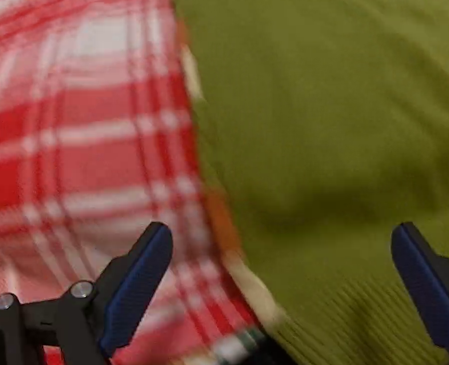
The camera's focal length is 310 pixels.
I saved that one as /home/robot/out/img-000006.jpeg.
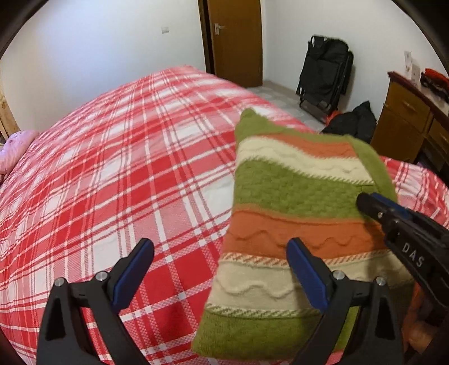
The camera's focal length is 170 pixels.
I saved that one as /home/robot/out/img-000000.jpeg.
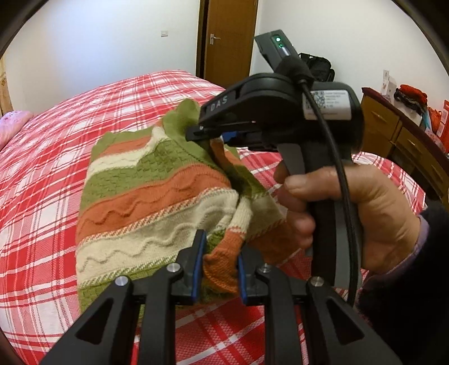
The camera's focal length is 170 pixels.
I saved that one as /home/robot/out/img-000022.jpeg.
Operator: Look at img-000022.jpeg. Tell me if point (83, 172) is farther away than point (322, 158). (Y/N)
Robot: Y
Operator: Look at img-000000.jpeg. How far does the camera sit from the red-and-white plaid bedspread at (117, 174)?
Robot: roughly 0.237 m
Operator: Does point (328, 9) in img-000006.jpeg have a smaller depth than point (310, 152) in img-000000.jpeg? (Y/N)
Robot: N
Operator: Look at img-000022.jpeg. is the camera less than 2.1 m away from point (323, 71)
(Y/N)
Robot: Y
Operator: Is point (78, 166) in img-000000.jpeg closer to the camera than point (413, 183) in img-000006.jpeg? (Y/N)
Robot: N
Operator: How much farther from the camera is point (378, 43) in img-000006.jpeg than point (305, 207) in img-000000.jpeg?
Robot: 0.073 m
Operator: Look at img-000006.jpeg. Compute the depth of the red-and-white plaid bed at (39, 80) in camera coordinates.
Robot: roughly 0.174 m
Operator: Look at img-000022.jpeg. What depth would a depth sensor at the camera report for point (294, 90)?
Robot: roughly 0.072 m
